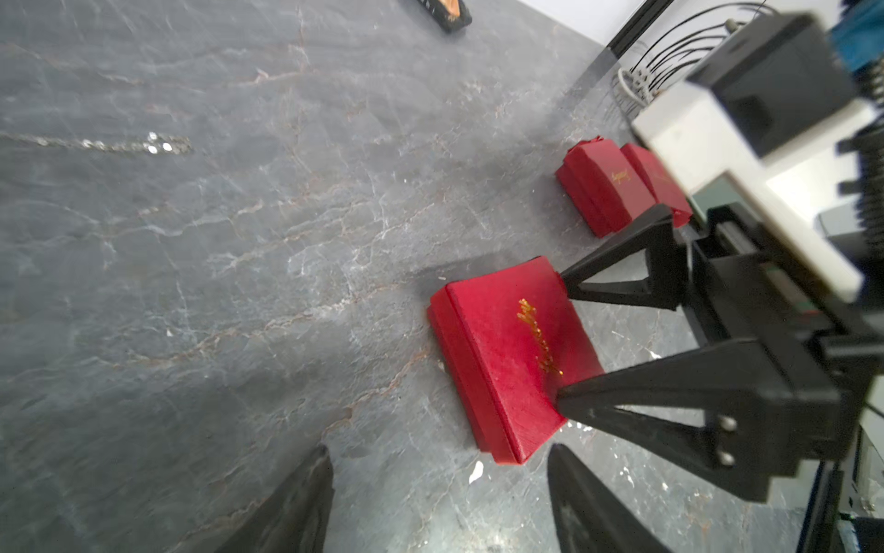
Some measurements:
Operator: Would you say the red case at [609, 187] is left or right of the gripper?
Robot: right
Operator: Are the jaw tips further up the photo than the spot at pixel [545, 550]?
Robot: yes
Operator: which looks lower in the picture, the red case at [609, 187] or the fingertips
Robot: the fingertips
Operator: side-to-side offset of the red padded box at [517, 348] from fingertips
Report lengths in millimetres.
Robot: 41 mm to the right
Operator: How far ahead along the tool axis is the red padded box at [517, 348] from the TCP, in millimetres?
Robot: 67 mm
